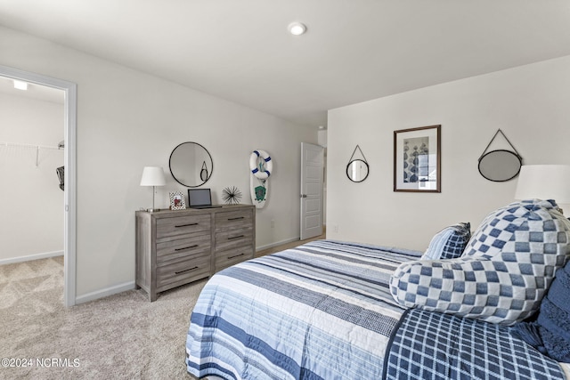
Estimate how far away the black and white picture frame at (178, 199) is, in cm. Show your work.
Endpoints: (177, 191), (177, 210)
Real size ≈ 22.3 cm
Apparent size = 210 − 191 = 19 px
Focal length ≈ 250 px
Depth = focal length × real size / apparent size = 250 × 22.3 / 19 = 293.4 cm
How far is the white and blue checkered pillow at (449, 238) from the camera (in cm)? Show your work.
Endpoints: (421, 258), (469, 223)
Real size ≈ 32.0 cm
Apparent size = √((469 − 421)² + (258 − 223)²) = 59 px
Depth = focal length × real size / apparent size = 250 × 32.0 / 59 = 135.6 cm
